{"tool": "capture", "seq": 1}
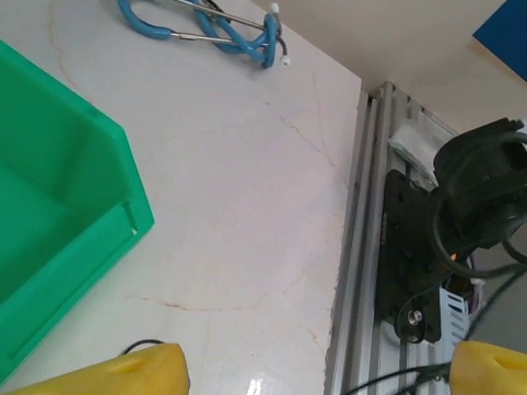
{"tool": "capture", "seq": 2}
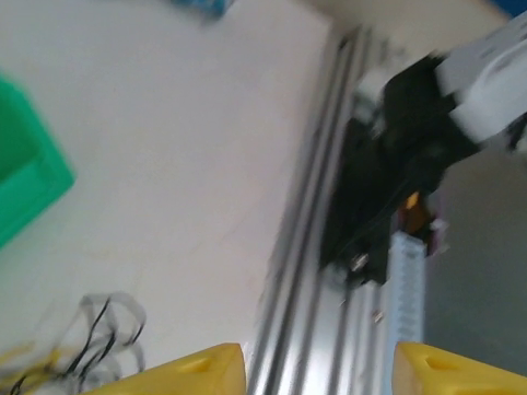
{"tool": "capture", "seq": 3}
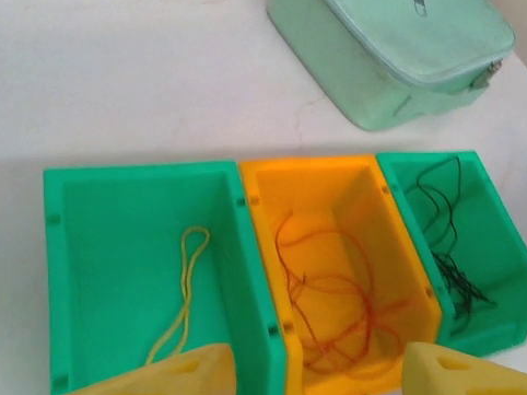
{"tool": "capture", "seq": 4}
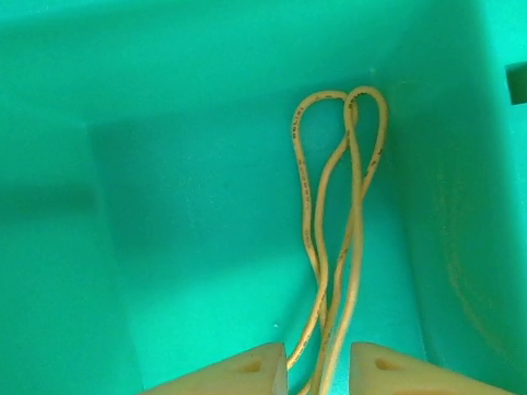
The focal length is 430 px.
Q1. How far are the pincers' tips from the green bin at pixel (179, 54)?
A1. I'd put it at 74 mm.

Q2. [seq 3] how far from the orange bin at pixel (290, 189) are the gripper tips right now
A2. Roughly 264 mm.

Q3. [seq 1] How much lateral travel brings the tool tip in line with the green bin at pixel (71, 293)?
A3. Best guess: 119 mm left.

